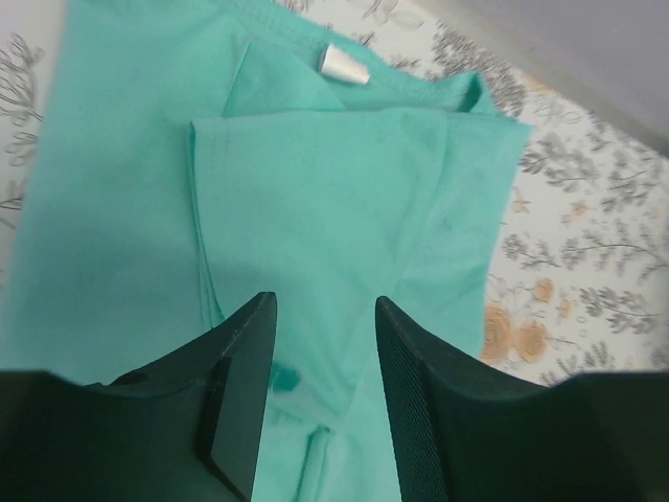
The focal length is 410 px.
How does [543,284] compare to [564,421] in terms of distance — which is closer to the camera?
[564,421]

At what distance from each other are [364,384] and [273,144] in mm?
144

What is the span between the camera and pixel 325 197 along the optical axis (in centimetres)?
22.5

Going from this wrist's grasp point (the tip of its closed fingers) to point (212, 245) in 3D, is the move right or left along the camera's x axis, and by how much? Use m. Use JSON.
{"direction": "left", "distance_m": 0.055}

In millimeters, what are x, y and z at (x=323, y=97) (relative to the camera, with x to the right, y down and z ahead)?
(-2, -85, 223)

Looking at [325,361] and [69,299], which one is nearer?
[69,299]

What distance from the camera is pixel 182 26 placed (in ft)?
0.634

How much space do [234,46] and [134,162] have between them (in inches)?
3.01

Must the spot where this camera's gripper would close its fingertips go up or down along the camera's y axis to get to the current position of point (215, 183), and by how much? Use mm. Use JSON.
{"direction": "up", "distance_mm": 53}

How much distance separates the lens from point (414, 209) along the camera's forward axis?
0.816 feet

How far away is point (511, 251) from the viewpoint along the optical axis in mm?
282

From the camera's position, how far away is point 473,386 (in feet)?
0.228

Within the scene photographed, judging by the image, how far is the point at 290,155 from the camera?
21.7 cm

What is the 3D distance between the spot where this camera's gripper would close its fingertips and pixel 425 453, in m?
0.083

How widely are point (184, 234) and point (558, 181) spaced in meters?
0.263

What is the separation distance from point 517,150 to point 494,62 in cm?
6.0

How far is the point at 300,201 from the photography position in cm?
22.0

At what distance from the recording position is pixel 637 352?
342 millimetres

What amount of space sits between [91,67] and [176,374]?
16.6 cm

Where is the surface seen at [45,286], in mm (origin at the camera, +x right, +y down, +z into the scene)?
(-121, 13, 175)

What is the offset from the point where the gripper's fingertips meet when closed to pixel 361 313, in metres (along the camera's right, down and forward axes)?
(0.021, 0.016, 0.087)

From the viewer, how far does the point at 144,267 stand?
0.190 metres

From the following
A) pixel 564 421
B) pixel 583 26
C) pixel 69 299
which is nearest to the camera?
pixel 564 421

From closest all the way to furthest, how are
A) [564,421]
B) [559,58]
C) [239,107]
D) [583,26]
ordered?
1. [564,421]
2. [239,107]
3. [583,26]
4. [559,58]

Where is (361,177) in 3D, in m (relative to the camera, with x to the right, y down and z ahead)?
(0.020, -0.044, 0.233)

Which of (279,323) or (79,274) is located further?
(279,323)

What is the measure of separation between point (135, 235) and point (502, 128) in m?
0.235
